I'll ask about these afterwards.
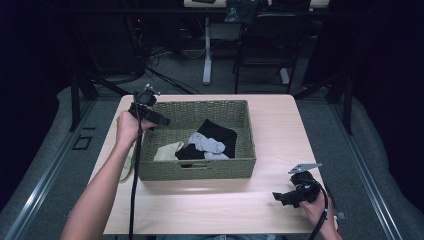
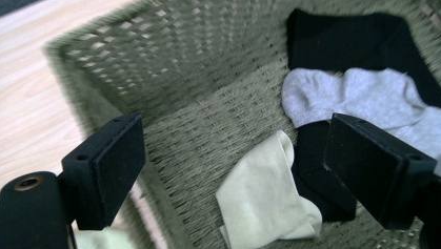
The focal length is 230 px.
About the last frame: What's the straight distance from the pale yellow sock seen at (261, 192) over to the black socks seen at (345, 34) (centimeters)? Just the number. 21
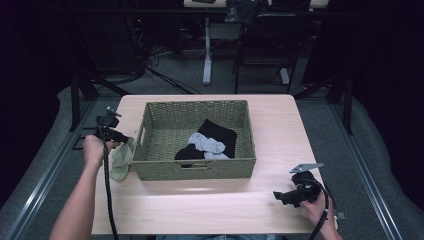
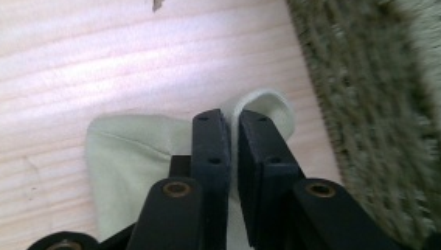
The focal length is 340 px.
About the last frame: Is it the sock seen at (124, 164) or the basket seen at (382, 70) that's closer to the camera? basket
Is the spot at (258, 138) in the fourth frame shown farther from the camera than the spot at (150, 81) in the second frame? No
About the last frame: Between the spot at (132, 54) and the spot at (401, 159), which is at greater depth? spot at (132, 54)
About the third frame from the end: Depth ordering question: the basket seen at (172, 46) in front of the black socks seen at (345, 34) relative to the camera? Yes
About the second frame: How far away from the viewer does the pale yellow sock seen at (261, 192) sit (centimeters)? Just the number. 22
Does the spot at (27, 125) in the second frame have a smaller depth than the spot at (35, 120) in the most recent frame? No
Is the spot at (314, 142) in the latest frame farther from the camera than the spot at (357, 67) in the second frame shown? No
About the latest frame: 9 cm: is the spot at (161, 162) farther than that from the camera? Yes
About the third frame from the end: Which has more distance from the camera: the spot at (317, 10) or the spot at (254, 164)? spot at (317, 10)
